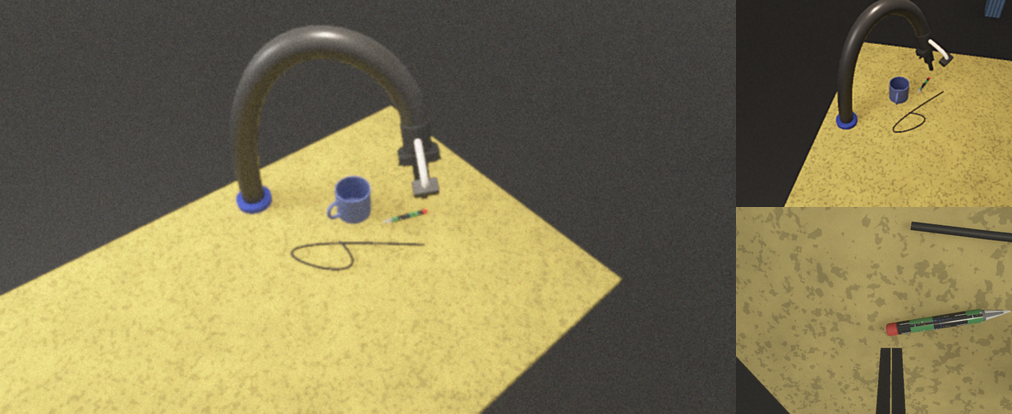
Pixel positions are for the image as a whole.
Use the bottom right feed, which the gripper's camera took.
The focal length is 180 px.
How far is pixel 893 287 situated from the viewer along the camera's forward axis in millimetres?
180

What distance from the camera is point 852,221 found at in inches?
6.66

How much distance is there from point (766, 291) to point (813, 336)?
0.073m

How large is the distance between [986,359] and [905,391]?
0.332 feet

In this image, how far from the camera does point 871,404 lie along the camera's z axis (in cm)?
24.0

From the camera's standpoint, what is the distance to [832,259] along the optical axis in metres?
0.186

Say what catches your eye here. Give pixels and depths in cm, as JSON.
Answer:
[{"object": "marker", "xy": [942, 321], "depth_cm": 16.5}]

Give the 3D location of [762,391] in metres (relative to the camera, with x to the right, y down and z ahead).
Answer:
(-0.900, 0.656, 1.564)

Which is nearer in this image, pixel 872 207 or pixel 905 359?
pixel 872 207

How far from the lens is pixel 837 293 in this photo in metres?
0.198

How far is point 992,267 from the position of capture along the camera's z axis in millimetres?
151

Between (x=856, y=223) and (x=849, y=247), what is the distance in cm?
2.3

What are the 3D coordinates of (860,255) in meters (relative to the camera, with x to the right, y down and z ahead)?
(-0.013, -0.054, 0.178)

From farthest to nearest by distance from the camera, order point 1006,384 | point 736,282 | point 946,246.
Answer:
point 736,282 > point 1006,384 > point 946,246

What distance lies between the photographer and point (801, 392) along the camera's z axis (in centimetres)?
26.4

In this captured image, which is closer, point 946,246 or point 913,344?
point 946,246

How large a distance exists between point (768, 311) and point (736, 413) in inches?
82.06

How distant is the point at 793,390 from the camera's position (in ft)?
0.873
